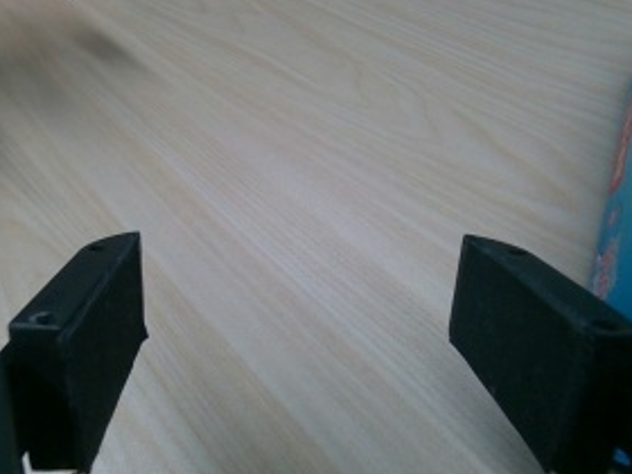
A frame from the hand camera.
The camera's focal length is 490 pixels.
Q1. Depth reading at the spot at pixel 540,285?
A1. 83 mm

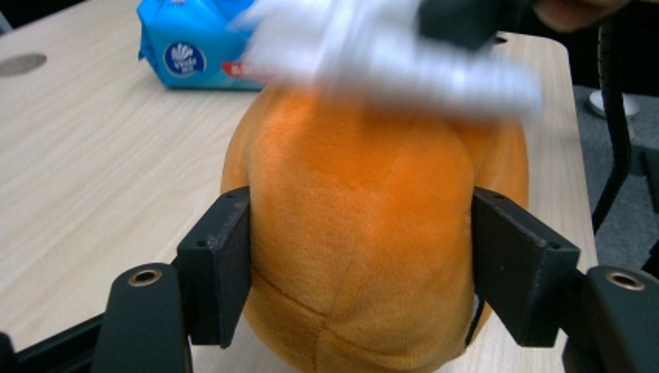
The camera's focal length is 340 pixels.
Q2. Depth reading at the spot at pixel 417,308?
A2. 72 mm

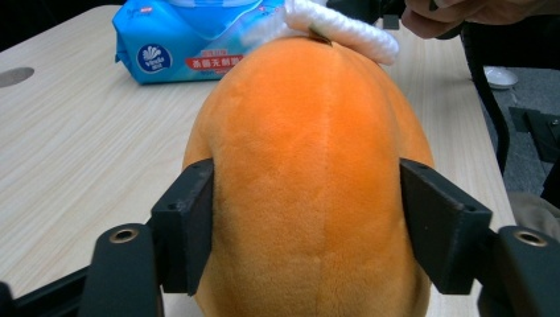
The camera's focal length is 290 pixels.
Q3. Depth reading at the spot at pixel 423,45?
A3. 343 mm

